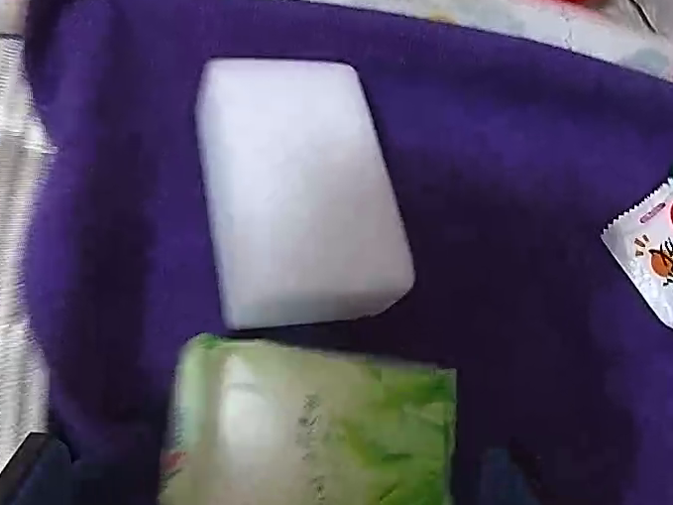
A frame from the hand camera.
How broad is the white sponge? (Unit: meters) -> 0.054 m
distance the green tissue pack at [299, 460] and the purple towel at [514, 147]
(Unit: meters) -> 0.158 m
In terms of depth, which comes first from the camera: the purple towel or the green tissue pack at [299, 460]? -> the green tissue pack
In this picture, how far from the camera is the white sponge? (Unit: meters) -> 0.164 m
